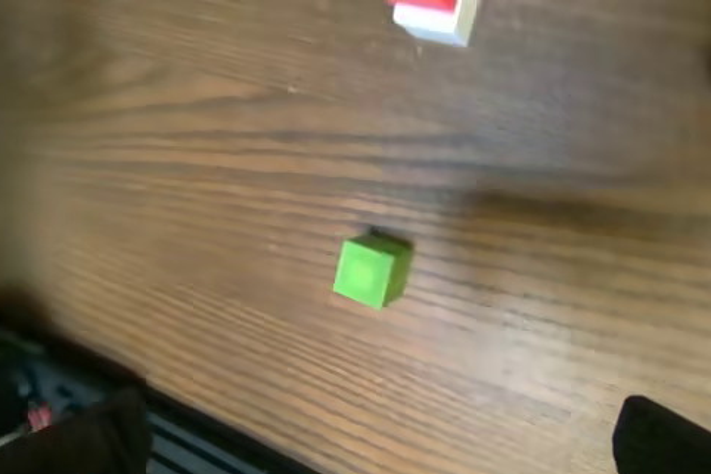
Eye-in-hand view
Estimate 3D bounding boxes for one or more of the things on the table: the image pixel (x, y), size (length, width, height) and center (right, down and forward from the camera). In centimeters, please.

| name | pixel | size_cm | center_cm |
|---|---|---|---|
| green cube | [372, 270] | [3.0, 3.0, 2.6] | [1.1, 1.4, 23.1] |

